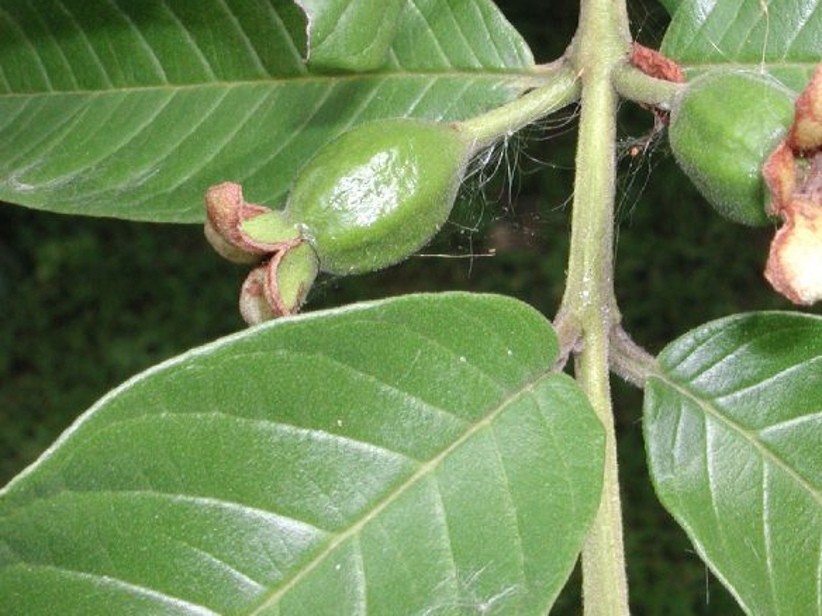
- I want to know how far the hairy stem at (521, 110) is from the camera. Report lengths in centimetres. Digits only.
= 24.1
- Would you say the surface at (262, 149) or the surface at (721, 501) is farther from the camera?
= surface at (262, 149)
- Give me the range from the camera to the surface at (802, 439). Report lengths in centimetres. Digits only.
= 22.6
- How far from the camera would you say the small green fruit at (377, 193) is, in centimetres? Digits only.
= 22.2
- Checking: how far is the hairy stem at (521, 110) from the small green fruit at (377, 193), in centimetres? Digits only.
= 2.8
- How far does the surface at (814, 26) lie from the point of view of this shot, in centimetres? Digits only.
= 24.0
